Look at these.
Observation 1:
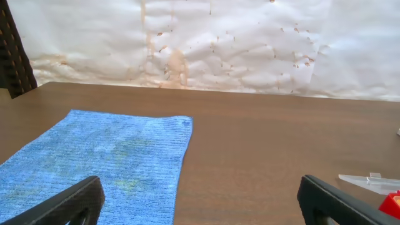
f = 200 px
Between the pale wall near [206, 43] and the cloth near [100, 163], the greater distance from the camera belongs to the pale wall.
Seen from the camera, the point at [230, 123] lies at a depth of 18.4 in.
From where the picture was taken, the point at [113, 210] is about 10.4 in away.
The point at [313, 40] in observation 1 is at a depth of 21.2 in.
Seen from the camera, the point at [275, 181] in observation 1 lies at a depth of 12.6 in.
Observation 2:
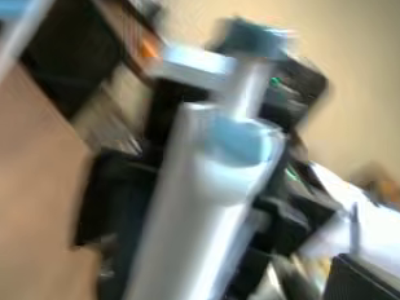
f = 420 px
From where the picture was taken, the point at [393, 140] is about 141.6 in away.
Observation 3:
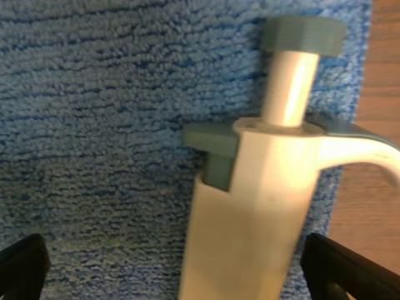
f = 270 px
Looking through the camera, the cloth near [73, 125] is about 3.3 in away.
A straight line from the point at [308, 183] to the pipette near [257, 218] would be 0.7 in long.
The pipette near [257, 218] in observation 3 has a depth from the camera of 3.1 in.
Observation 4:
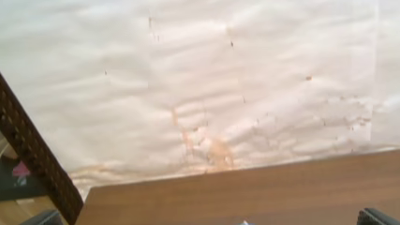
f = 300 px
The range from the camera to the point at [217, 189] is 32.4 in.
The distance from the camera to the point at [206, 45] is 26.7 in.
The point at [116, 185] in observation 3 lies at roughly 3.6 in from the camera.
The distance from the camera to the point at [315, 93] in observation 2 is 10.9 in.
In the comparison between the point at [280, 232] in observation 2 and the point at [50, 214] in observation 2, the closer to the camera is the point at [280, 232] in observation 2.
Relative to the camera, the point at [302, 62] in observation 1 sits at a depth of 22.3 in.
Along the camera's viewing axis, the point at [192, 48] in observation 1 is 22.8 in out.
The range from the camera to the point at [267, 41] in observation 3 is 3.1 in.
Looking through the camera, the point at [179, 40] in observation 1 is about 22.4 in away.
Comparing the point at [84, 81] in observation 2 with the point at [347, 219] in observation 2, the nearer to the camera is the point at [347, 219] in observation 2.
